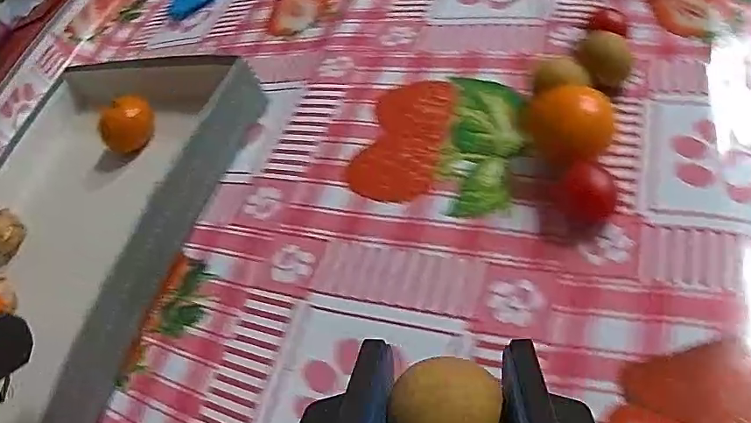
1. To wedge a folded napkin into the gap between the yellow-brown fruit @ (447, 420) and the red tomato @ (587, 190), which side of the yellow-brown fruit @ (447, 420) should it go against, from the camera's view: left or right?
right
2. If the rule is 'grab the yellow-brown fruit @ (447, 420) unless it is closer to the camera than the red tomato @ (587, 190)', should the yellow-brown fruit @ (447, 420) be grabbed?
no
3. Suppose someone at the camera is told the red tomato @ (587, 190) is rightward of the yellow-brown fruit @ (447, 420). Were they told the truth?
yes
